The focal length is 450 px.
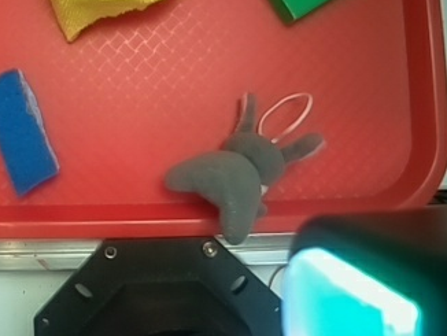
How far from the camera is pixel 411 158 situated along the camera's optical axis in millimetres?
323

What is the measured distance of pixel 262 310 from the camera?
0.910 ft

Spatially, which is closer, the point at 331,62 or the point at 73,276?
the point at 73,276

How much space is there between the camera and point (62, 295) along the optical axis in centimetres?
26.1

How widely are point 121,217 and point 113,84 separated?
0.084m

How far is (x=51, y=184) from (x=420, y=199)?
0.768ft

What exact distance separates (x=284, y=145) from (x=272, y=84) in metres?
0.045

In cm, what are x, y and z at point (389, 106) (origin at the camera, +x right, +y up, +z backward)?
(10.9, 4.1, -32.0)

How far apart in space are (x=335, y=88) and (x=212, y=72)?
0.081m

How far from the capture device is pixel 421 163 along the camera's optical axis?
1.047ft

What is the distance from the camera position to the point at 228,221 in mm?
246

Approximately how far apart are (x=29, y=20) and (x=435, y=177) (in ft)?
0.920

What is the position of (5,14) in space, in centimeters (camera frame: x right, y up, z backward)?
(-13.8, 9.9, -26.6)

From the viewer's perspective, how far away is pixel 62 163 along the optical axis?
0.905 feet

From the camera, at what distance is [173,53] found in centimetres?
28.7

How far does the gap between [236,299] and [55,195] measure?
0.412 ft

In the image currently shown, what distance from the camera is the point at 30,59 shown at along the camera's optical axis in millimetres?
270

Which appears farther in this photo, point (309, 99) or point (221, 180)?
point (309, 99)

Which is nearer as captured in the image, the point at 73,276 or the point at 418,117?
the point at 73,276

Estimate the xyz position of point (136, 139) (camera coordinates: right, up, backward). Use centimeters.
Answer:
(-5.4, 1.8, -28.4)

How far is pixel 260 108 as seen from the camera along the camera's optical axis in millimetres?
299
